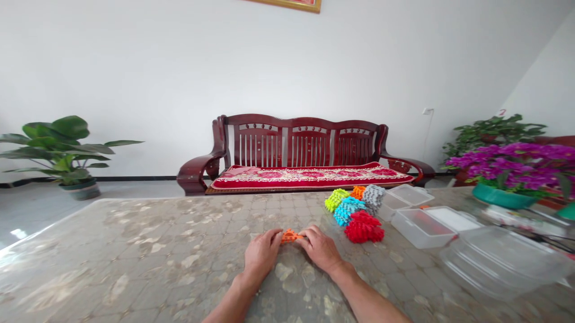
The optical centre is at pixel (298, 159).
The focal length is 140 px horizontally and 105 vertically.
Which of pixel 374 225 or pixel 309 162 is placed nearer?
pixel 374 225

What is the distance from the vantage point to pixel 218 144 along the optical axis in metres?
1.272

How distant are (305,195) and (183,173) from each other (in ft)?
2.383

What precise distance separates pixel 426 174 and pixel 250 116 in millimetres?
1640

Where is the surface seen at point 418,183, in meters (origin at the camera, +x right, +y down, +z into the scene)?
(1.004, 0.267, 1.186)

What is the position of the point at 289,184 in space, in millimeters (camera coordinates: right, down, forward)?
(-64, 229, 994)

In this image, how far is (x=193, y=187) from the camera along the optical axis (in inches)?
33.65

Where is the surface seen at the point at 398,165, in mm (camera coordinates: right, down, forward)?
(964, 79, 1369)

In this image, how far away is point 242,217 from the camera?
502 millimetres

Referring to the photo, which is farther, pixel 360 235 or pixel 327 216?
pixel 327 216

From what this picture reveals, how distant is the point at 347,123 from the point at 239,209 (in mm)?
1426

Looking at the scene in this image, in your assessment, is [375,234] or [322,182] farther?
[322,182]

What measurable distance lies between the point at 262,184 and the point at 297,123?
83.7 centimetres

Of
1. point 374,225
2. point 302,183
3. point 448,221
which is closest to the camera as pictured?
point 374,225

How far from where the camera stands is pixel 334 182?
104.0 cm

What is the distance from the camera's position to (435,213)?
48.9 cm

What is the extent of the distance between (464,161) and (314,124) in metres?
1.096

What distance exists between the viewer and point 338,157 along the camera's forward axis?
5.011 feet

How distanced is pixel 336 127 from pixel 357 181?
30.66 inches

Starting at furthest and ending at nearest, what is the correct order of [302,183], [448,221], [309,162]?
[309,162] > [302,183] > [448,221]

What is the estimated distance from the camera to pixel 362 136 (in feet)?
5.072

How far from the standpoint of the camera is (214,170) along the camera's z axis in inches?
45.05

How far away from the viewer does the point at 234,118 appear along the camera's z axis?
4.178ft
